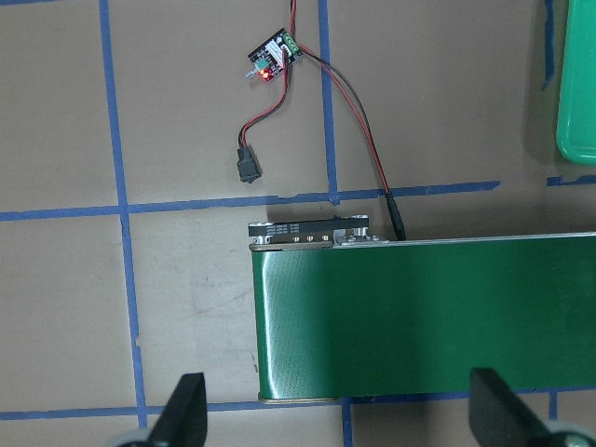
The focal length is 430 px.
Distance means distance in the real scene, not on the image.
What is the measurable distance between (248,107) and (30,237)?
291mm

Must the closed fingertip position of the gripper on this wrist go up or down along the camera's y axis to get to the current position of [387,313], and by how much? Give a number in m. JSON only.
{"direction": "down", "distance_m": 0.028}

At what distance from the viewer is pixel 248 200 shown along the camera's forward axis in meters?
0.485

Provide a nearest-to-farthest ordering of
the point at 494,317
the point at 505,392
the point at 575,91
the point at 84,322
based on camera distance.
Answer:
the point at 505,392, the point at 494,317, the point at 575,91, the point at 84,322

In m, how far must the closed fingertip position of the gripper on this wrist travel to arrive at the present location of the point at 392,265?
0.266

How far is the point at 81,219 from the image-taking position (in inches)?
19.31

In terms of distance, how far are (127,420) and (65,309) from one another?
14.9 cm

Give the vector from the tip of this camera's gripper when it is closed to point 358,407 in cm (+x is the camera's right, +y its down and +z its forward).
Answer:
(5.4, 15.4, 34.2)

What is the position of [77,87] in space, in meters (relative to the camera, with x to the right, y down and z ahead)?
(-0.247, -0.153, 0.479)

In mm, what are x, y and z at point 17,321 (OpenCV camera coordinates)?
(-330, 113, 502)

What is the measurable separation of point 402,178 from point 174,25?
30.1 centimetres

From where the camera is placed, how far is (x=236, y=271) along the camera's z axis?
49.2 cm

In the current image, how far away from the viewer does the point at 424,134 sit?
0.475m

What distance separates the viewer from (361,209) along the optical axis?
1.585 ft

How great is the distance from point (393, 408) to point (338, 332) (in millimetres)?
152

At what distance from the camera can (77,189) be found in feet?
1.601

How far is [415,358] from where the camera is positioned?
42.2cm

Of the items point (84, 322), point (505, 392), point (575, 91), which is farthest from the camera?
point (84, 322)

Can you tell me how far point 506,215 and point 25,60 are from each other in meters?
0.561

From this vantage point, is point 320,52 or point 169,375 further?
point 169,375

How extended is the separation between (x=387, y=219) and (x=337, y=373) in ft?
0.574

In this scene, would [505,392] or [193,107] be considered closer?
[505,392]

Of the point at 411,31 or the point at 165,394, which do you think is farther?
the point at 165,394

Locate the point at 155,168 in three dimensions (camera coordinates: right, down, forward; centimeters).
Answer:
(-16.2, -6.4, 48.4)

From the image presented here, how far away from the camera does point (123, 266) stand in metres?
0.494

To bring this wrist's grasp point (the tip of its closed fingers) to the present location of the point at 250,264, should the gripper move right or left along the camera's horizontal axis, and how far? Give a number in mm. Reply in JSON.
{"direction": "left", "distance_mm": 70}

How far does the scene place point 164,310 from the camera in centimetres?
49.8
